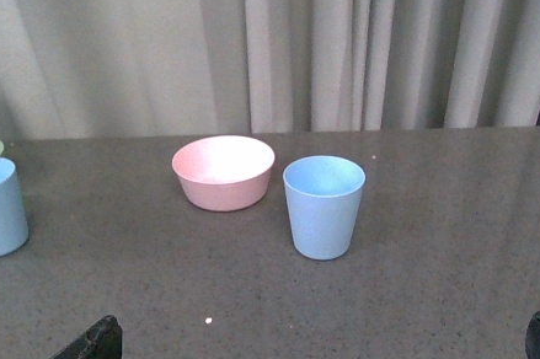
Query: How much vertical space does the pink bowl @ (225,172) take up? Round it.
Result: 0.04 m
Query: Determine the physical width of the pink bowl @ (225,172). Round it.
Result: 0.11 m
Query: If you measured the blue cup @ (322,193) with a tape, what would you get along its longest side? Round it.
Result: 0.10 m
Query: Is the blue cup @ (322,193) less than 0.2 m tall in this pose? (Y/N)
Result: Y
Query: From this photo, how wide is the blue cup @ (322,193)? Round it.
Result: 0.07 m
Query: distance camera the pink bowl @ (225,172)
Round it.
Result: 0.63 m
